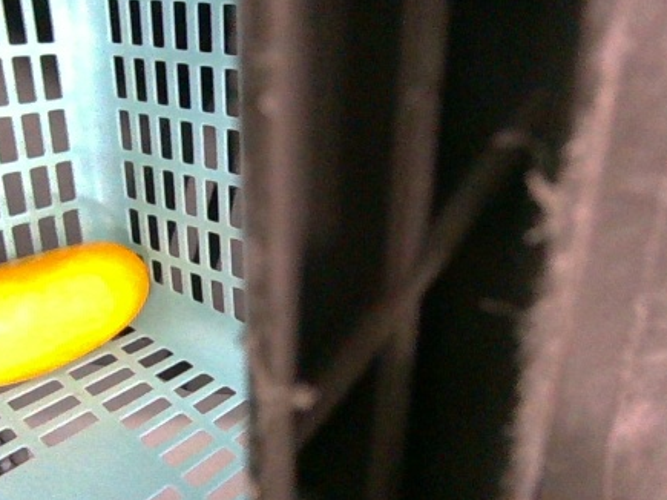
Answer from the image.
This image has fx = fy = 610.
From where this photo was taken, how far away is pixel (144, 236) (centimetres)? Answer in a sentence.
The picture puts pixel (144, 236) at a depth of 35.3 cm.
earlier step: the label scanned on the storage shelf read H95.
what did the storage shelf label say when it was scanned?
the shelf label said H95.
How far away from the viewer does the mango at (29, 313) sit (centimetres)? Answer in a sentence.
The mango at (29, 313) lies at roughly 29.4 cm from the camera.
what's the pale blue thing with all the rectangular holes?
a plastic basket or crate
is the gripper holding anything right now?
nothing that can be seen
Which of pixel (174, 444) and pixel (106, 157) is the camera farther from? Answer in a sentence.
When pixel (174, 444) and pixel (106, 157) are compared by camera distance, the farther is pixel (106, 157).
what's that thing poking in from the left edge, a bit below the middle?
it's a smooth, rounded yellow object that looks like a mango or similar fruit.
